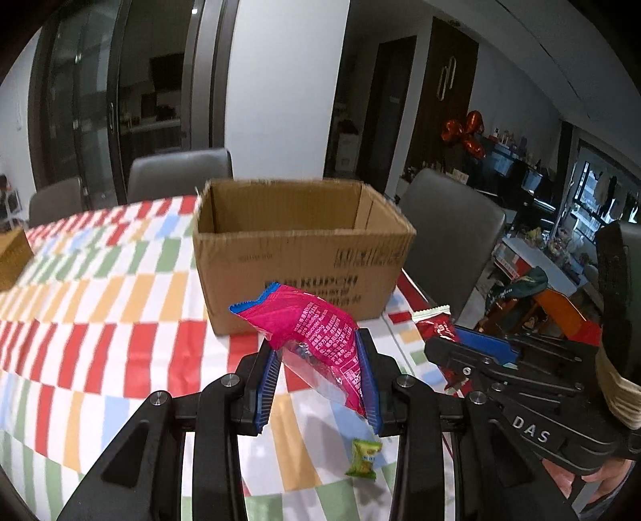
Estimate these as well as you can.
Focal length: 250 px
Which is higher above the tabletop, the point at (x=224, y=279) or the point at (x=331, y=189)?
The point at (x=331, y=189)
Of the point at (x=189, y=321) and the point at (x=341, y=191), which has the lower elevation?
The point at (x=189, y=321)
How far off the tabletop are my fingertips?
15 cm
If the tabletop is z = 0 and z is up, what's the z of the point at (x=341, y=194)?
13 cm
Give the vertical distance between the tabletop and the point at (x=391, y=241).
14 cm
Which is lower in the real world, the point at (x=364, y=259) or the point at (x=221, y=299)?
The point at (x=221, y=299)
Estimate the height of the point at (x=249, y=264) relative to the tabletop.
12 cm
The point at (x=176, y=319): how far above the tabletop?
0 cm
